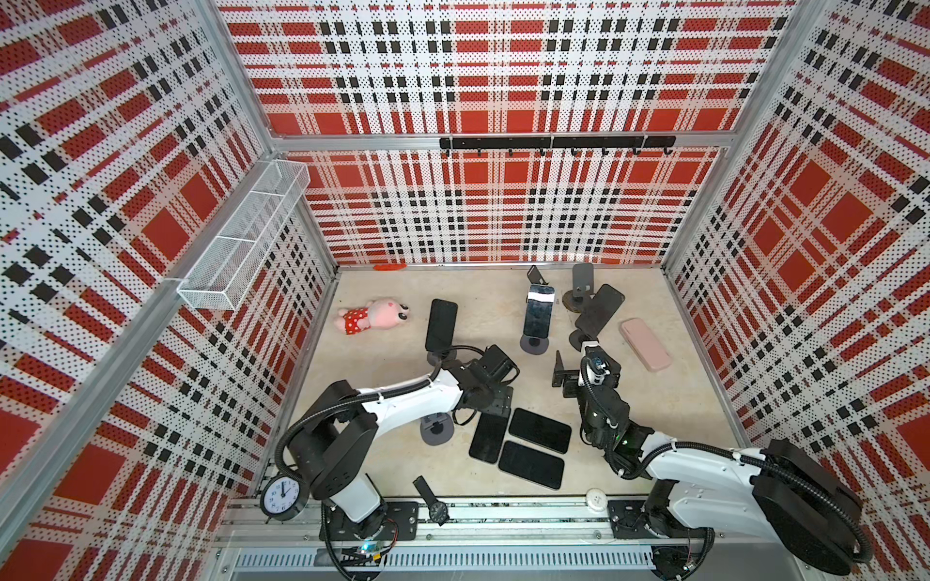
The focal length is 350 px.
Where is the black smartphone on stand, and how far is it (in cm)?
(544, 468), 81.9 cm
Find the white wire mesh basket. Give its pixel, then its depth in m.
(220, 278), 0.693 m
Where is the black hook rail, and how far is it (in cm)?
(572, 143), 89.5 cm
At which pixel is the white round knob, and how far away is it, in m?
(596, 499), 0.766 m
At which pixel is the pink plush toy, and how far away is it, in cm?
(381, 313), 100.1 cm
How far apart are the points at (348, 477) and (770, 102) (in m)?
1.150
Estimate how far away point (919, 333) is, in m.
0.547
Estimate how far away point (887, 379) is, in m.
0.591
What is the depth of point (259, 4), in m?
0.712
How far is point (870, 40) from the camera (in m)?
0.615
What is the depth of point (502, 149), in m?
0.960
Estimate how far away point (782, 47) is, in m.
0.756
